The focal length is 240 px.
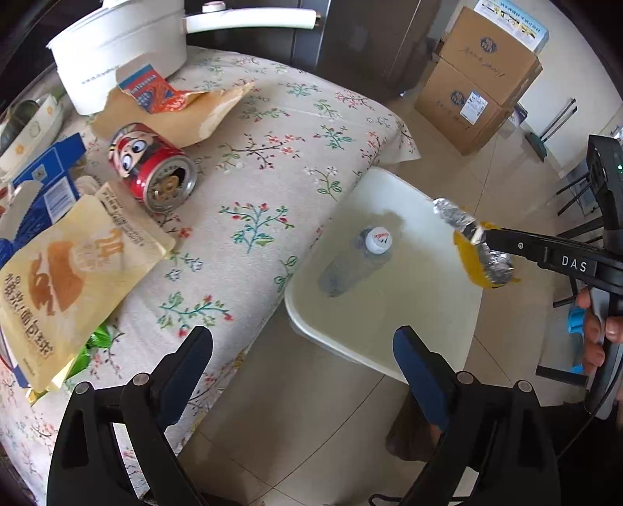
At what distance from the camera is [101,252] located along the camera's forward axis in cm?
12.2

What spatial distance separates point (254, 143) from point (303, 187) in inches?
3.01

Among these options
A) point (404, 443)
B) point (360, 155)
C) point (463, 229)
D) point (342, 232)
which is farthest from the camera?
point (404, 443)

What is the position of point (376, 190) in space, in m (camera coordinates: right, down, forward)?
(0.097, -0.097, 0.303)

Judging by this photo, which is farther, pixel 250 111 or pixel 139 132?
pixel 250 111

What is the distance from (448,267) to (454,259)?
0.062 feet

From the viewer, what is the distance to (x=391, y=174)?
0.897 feet

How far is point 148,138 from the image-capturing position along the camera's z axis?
14.5cm

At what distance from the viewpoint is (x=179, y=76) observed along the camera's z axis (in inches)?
10.47

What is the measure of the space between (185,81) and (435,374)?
1.446 ft

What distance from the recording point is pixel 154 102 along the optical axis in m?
0.223

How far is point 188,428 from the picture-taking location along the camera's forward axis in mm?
139

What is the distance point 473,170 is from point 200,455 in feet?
4.460

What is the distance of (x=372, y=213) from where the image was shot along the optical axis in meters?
0.335

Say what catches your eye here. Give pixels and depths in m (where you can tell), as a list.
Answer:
- green wrapper (93, 343)
- red can (152, 167): 0.138 m
- brown paper bag (176, 116): 0.223 m
- white pot (116, 46)
- tan bread bag (62, 280)
- flowered tablecloth (264, 155): 0.212 m

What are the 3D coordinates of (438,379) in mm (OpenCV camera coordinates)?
(46, 40, 65)

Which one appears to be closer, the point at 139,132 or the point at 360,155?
the point at 139,132

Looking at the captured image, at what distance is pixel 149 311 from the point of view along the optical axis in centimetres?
15.0
